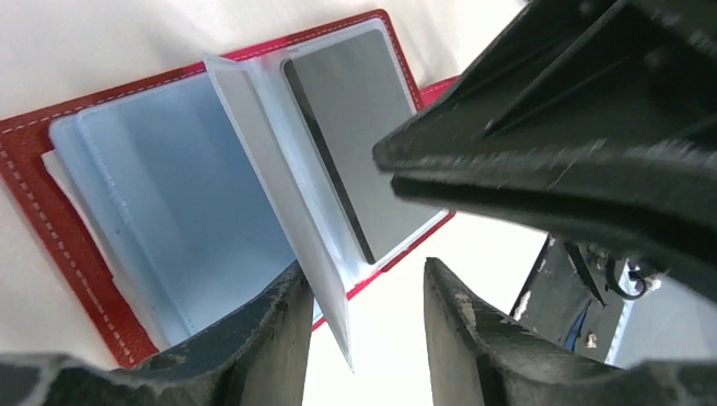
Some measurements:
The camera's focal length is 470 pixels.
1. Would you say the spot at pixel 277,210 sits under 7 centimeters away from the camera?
no
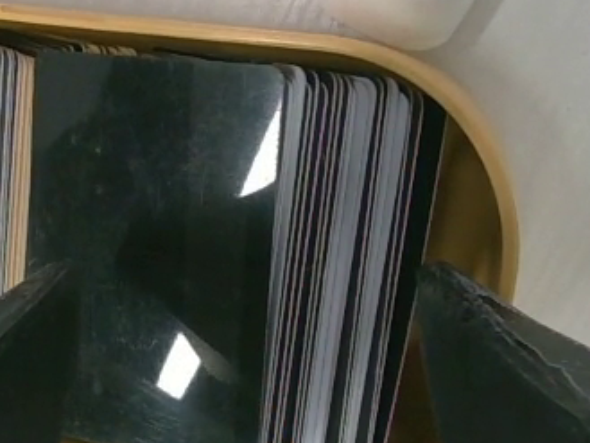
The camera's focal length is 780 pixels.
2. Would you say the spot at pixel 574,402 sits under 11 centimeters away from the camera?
yes
